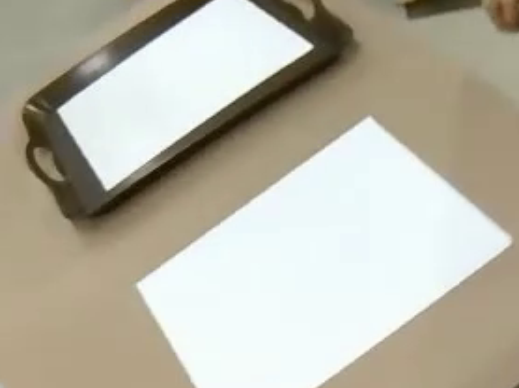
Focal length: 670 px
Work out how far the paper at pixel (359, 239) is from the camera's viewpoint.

23.8 inches

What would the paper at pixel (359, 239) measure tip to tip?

11.6 inches

